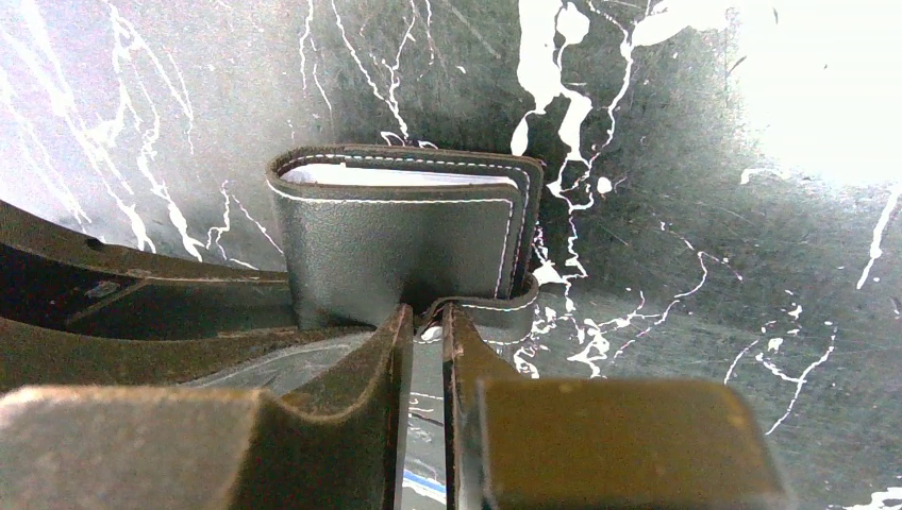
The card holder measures 4.8 centimeters across.
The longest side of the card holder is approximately 7.3 centimeters.
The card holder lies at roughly 12.8 centimeters from the camera.
